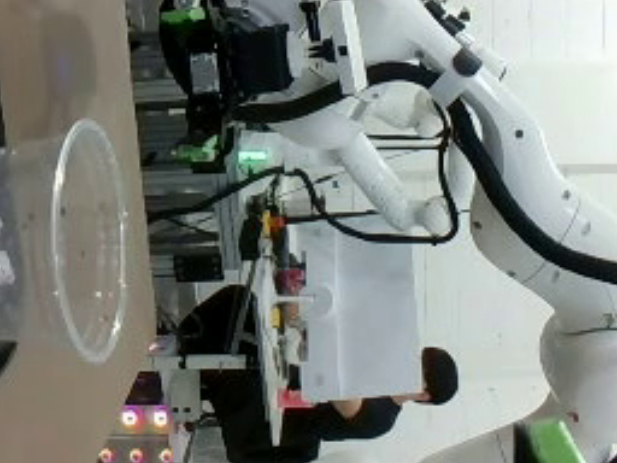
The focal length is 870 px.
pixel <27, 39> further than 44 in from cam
No
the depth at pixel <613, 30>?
~3.817 m
